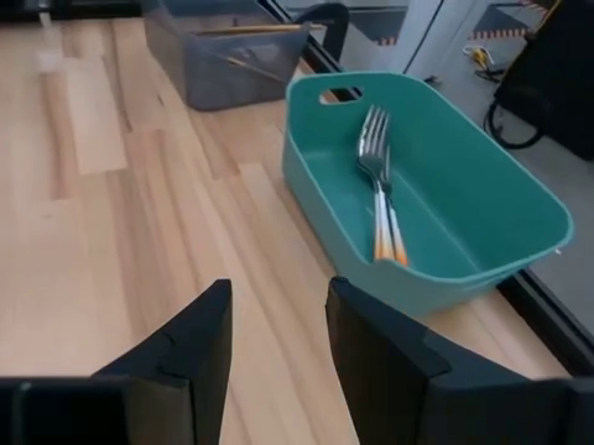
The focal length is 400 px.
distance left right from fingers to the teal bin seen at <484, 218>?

right by 17.4 cm

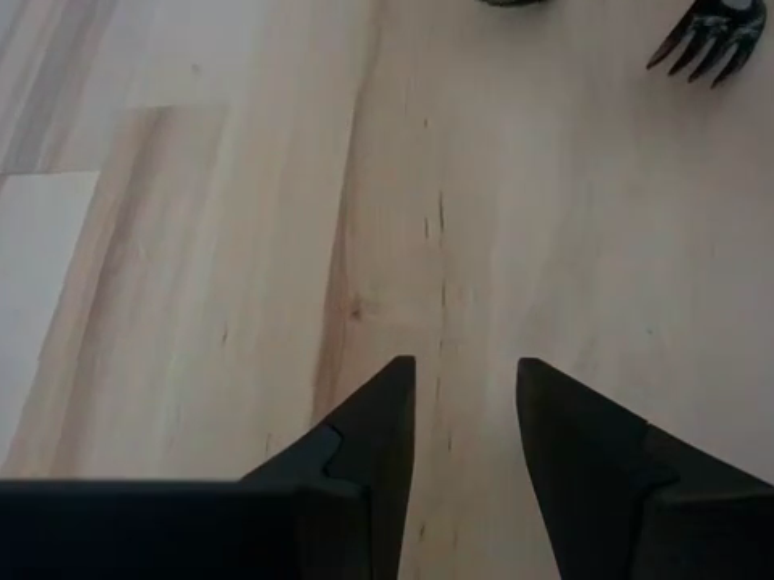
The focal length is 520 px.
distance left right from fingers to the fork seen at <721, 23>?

right by 7.4 cm

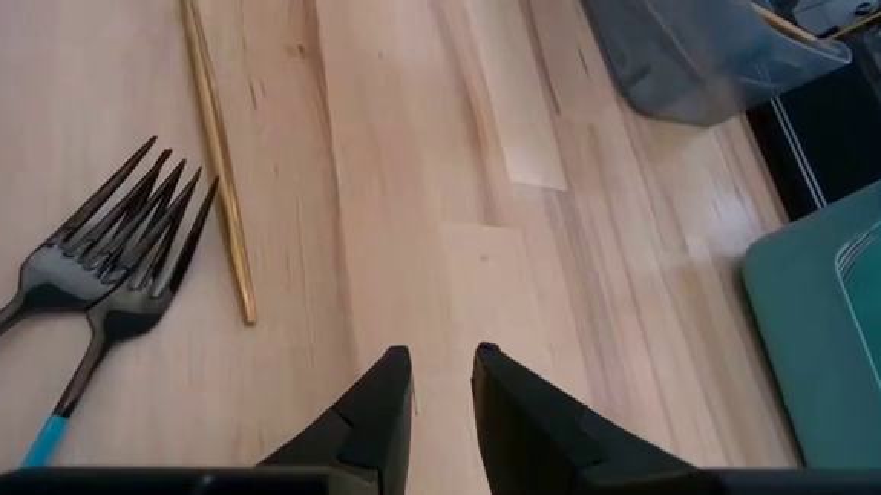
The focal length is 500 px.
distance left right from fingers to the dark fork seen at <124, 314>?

left by 9.0 cm

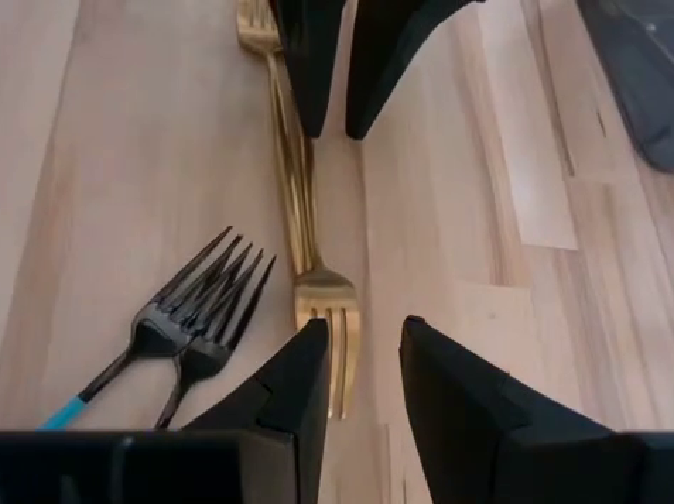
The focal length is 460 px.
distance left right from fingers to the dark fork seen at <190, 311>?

left by 6.3 cm

